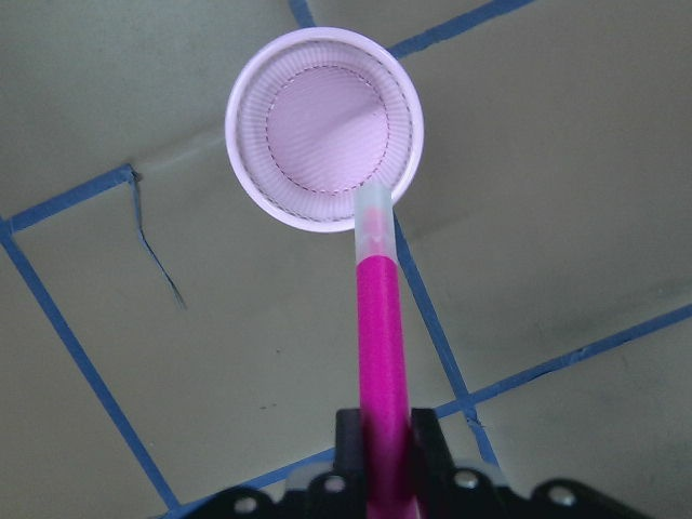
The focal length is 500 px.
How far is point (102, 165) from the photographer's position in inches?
12.69

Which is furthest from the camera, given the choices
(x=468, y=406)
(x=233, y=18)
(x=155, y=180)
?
(x=468, y=406)

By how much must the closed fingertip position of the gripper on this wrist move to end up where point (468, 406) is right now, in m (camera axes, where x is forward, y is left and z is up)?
(0.217, -0.079, -0.052)

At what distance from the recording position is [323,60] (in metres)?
0.25

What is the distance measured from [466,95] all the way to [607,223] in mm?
132

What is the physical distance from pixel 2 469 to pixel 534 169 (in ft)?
1.46

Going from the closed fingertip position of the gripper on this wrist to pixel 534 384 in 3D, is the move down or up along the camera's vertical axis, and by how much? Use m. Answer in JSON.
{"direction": "down", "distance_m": 0.035}

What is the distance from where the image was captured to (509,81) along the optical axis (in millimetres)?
317

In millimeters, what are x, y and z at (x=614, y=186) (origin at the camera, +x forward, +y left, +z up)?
(337, -179, 49)

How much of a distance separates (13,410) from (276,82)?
309mm

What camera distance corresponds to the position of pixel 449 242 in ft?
1.13

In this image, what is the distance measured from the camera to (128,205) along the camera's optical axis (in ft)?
1.08

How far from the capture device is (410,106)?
22.8 cm

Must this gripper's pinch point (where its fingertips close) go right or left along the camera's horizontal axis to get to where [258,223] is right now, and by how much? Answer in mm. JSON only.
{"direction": "left", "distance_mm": 71}

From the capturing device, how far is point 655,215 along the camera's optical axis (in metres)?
0.34

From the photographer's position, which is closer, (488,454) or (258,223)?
(258,223)

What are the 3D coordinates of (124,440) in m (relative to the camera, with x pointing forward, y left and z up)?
(0.375, 0.167, -0.135)

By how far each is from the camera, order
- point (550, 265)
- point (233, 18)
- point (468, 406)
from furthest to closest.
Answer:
1. point (468, 406)
2. point (550, 265)
3. point (233, 18)

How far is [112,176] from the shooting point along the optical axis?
1.064ft

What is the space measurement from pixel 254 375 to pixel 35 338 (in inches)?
6.10

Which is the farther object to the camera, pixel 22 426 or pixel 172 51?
pixel 22 426

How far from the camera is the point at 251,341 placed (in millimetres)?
358

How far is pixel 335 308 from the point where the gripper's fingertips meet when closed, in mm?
196

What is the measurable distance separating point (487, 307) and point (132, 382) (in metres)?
0.26

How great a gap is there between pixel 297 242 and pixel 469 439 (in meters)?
0.20

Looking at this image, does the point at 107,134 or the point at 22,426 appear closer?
the point at 107,134

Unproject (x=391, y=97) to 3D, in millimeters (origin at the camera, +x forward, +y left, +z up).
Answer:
(253, -22, 81)
